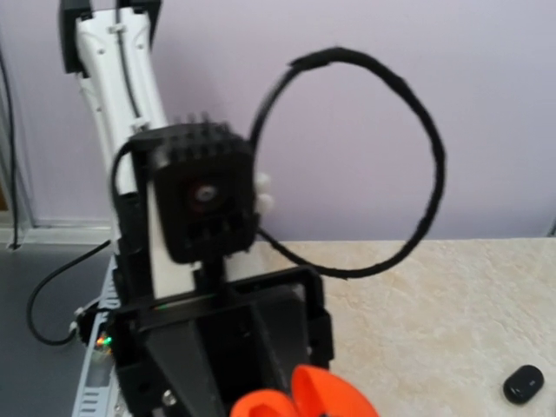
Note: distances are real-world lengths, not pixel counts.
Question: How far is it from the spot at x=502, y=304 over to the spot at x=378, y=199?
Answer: About 270 millimetres.

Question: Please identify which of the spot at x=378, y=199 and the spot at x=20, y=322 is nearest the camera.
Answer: Should be the spot at x=20, y=322.

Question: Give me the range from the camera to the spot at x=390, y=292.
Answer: 648 millimetres or so.

